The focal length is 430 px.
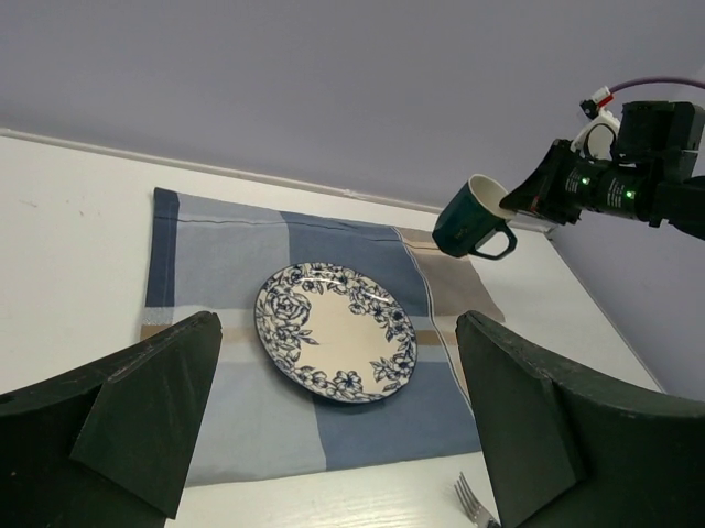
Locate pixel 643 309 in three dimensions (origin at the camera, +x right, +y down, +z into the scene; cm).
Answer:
(57.0, 7.8, 84.3)

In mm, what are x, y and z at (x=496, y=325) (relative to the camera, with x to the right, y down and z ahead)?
(41, 16, 124)

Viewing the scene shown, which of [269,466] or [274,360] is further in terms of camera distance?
[274,360]

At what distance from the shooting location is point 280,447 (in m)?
0.426

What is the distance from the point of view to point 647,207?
435 mm

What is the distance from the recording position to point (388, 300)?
0.613 m

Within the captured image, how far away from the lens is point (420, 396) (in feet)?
1.752

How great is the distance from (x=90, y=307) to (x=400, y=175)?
57.1 centimetres

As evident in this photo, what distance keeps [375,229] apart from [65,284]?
0.451 m

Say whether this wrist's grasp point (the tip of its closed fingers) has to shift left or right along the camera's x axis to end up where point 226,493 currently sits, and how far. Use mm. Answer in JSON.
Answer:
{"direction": "left", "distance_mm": 109}

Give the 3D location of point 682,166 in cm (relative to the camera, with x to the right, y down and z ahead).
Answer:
(32.1, -10.2, 41.9)

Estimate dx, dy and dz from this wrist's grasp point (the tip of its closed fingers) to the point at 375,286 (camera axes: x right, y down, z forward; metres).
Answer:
(0.034, 0.007, 0.471)

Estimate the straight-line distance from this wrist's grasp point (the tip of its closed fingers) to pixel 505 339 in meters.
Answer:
0.059

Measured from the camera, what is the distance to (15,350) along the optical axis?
39.6 cm

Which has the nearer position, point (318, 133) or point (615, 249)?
point (318, 133)

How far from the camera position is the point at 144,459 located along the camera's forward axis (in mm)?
98

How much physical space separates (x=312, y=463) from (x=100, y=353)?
0.237 metres

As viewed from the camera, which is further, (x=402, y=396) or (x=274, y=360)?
(x=402, y=396)

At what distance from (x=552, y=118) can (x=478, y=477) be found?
0.657 metres

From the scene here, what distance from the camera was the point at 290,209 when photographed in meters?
0.704

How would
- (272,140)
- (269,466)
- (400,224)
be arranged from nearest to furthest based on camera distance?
(269,466) < (272,140) < (400,224)

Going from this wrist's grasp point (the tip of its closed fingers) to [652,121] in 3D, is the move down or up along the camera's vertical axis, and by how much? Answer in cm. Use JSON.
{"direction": "up", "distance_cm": 16.5}

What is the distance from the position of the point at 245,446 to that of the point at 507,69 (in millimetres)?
689

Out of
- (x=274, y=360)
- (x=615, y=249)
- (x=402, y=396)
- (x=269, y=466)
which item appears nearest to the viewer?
(x=269, y=466)

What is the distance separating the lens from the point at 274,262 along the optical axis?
594 mm

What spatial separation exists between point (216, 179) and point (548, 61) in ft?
1.917

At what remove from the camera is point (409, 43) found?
0.646m
